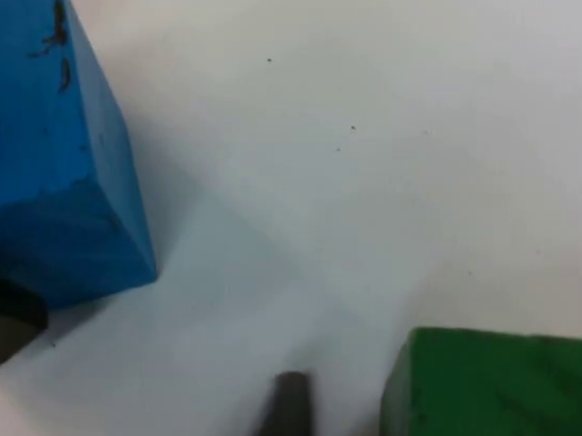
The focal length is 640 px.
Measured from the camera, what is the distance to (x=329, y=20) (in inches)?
7.29

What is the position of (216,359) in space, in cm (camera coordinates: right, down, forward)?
(-1.6, 3.1, 14.1)

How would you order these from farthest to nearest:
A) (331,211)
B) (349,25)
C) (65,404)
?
(349,25), (331,211), (65,404)

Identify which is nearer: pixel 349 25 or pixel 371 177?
pixel 371 177

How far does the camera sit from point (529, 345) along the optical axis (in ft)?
0.300

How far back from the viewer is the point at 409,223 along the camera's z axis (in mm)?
155

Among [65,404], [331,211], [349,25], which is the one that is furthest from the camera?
[349,25]

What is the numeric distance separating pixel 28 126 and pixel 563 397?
93 mm

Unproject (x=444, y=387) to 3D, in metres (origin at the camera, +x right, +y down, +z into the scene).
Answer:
(0.021, 0.024, 0.090)

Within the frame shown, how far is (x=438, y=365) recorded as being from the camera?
0.091 meters

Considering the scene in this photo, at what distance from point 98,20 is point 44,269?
0.090 metres

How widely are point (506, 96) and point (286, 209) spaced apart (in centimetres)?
6.6

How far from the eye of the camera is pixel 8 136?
0.359 feet

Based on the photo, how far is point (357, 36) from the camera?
0.598 ft

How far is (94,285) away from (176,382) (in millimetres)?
28

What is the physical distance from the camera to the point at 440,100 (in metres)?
0.172

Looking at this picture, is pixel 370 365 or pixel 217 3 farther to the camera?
pixel 217 3

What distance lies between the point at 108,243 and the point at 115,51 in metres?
0.076

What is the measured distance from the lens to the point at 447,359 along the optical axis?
0.091m

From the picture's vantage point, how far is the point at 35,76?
11.5cm

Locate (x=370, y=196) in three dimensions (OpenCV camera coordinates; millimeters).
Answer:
(20, -5, 159)

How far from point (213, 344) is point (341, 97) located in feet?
0.244

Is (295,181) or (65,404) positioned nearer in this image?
(65,404)
